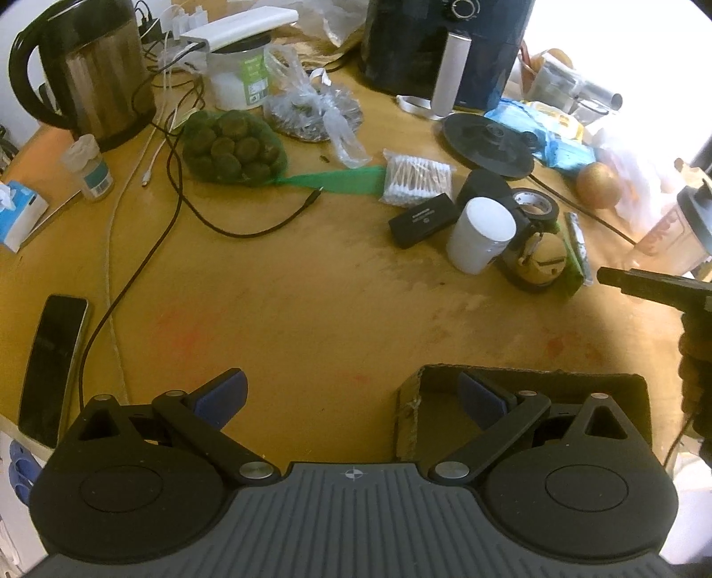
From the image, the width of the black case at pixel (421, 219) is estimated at 3 cm.
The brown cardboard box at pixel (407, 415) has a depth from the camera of 19 cm.
